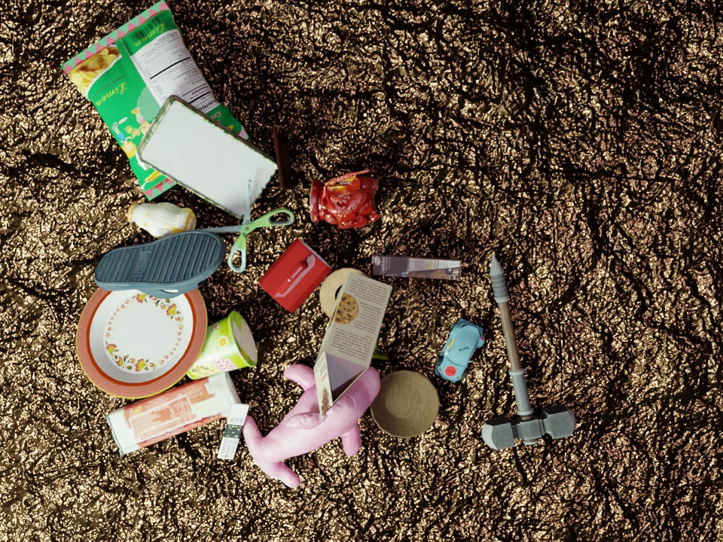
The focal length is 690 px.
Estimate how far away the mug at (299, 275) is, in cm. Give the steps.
Endpoints: (316, 252), (273, 299)
Real span ≈ 10.2 cm
Apparent span = √((316 - 273)² + (299 - 252)²) = 64 px
Depth = focal length · real span / apparent span = 690 · 10.2 / 64 = 110.0 cm
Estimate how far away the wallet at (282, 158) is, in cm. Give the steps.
Endpoints: (277, 128), (287, 189)
Real span ≈ 9.9 cm
Apparent span = √((287 - 277)² + (189 - 128)²) = 62 px
Depth = focal length · real span / apparent span = 690 · 9.9 / 62 = 110.2 cm
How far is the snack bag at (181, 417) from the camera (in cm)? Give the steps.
Endpoints: (112, 436), (235, 389)
Real span ≈ 22.6 cm
Apparent span = √((235 - 112)² + (436 - 389)²) = 132 px
Depth = focal length · real span / apparent span = 690 · 22.6 / 132 = 118.1 cm
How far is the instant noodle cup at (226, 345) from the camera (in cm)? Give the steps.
Endpoints: (187, 372), (258, 356)
Real span ≈ 12.1 cm
Apparent span = √((258 - 187)² + (372 - 356)²) = 73 px
Depth = focal length · real span / apparent span = 690 · 12.1 / 73 = 114.4 cm
